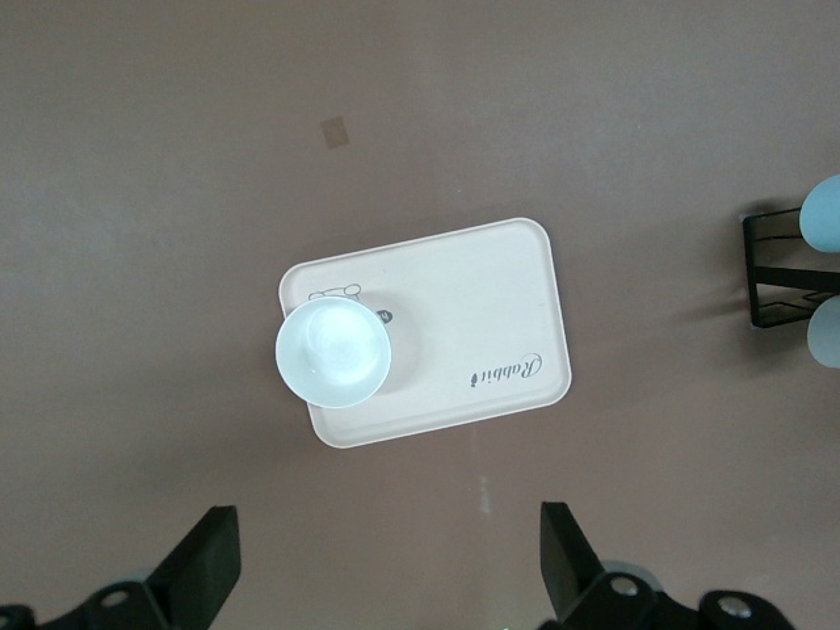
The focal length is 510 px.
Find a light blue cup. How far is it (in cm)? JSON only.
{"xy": [820, 209], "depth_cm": 48.1}
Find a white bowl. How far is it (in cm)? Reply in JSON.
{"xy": [334, 344], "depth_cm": 56.7}
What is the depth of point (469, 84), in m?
0.541
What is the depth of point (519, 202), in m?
0.563
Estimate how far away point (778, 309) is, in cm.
59.0
